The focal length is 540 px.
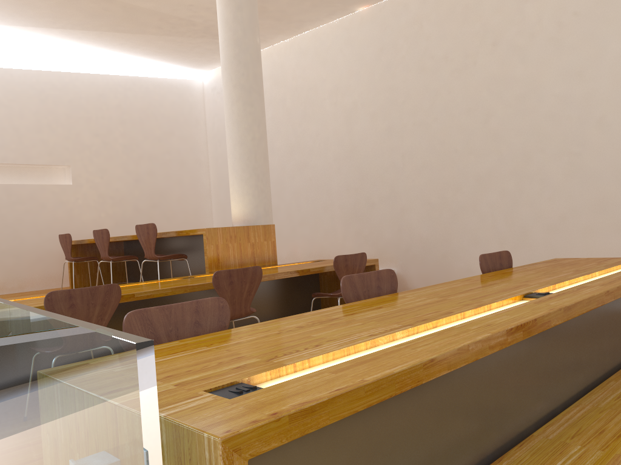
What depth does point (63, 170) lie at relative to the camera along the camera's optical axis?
7479 millimetres

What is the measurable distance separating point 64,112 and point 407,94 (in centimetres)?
461

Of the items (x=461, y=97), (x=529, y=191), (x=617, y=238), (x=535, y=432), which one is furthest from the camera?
(x=461, y=97)

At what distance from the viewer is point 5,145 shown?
6.79m

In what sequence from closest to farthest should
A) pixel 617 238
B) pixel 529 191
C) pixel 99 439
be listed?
pixel 99 439, pixel 617 238, pixel 529 191

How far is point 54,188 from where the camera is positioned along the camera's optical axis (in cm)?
717

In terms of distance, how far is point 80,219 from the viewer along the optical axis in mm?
7399

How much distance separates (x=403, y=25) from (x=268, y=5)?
1.57 meters

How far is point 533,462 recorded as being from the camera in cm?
133

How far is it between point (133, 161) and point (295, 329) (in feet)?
22.9

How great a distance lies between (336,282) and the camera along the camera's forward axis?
5.16 meters

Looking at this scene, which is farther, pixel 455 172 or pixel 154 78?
pixel 154 78

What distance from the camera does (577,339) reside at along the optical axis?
180 cm

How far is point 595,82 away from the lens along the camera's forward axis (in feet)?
15.1

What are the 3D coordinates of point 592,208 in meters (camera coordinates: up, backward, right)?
(0.21, -4.69, 2.46)

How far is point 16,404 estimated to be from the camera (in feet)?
4.43

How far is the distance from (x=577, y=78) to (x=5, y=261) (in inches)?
264

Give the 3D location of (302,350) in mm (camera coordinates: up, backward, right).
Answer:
(-296, -1342, -19)

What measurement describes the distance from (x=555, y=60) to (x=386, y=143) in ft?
6.58

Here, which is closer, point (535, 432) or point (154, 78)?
point (535, 432)

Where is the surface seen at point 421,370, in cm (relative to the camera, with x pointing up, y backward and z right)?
(-30, -116, 24)

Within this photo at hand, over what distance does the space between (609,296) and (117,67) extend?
7.68 meters

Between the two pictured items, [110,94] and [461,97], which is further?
[110,94]
